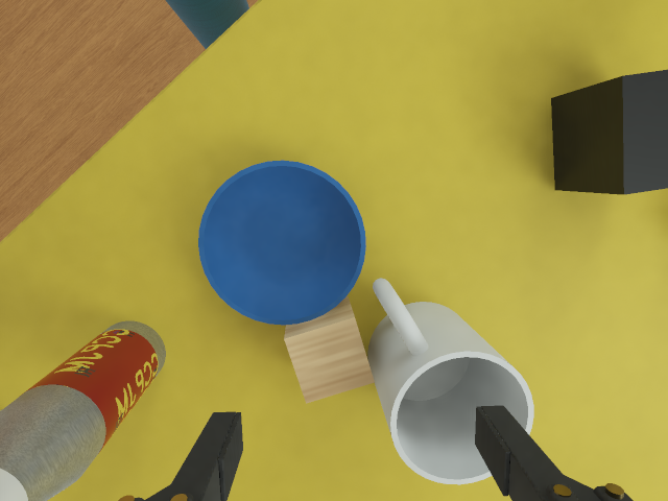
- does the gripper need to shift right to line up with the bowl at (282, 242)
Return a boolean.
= false
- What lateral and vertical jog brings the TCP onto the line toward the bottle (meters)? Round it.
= left by 0.12 / up by 0.00
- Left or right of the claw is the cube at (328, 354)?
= left
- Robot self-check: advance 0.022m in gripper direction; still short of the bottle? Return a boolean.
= false
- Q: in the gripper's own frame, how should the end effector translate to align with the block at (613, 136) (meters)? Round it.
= right by 0.13 / up by 0.12
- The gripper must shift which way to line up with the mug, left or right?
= right
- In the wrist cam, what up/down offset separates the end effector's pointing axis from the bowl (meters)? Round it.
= up by 0.06
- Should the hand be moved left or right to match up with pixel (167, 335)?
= left
